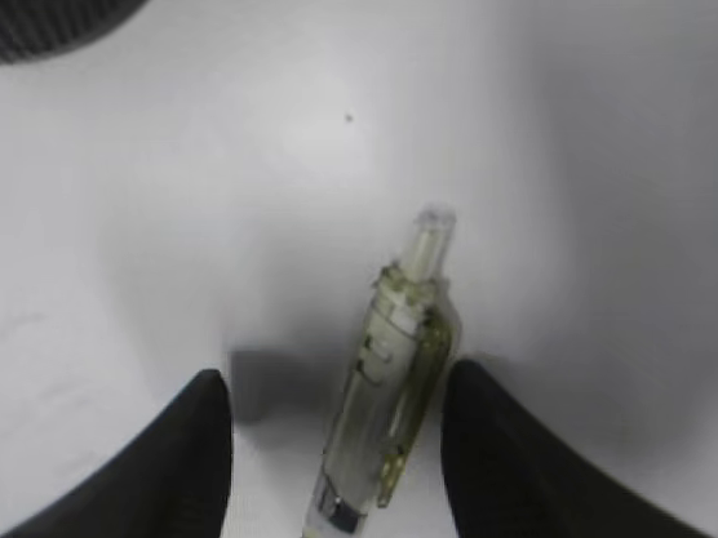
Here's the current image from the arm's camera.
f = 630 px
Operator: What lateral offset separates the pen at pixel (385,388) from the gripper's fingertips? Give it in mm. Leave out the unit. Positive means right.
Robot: +8
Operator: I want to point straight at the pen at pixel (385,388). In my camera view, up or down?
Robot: up
